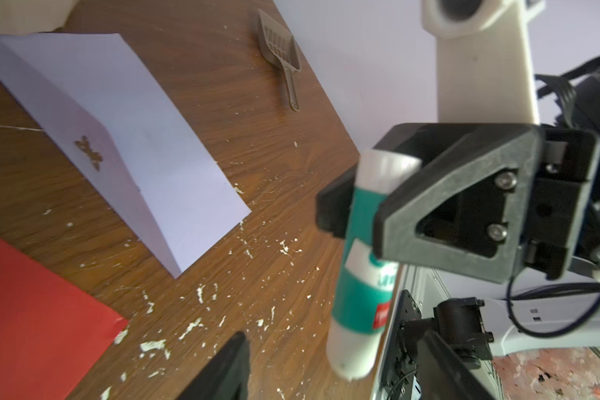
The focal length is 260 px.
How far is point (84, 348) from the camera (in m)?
0.170
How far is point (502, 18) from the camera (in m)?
0.110
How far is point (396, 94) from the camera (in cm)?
58.0
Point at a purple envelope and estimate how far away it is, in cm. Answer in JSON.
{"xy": [125, 142], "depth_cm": 23.6}
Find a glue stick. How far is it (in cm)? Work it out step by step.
Location: (363, 282)
Edge pixels: (342, 378), (392, 151)
Size in the image = sqrt((392 - 342)^2 + (378 - 151)^2) = 232 px
Actual size: about 8.7 cm
Depth = focal length * actual size / size in the image = 260 * 8.7 / 232 = 9.8 cm
